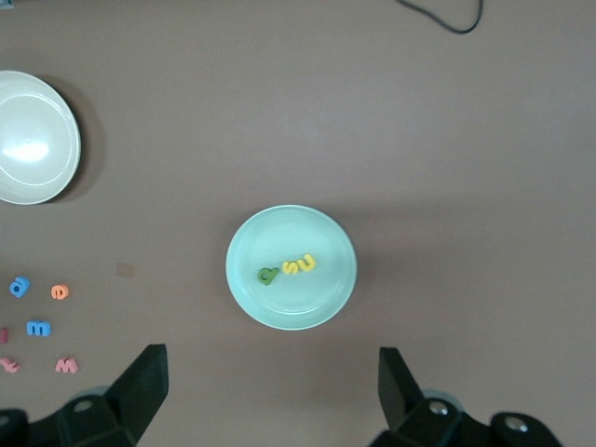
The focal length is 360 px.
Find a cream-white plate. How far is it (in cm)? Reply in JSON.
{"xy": [29, 140], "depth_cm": 56.8}
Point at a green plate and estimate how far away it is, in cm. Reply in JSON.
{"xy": [289, 233], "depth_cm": 56.3}
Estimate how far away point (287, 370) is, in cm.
60.6
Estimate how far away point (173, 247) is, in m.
0.586
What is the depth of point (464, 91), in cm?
51.7
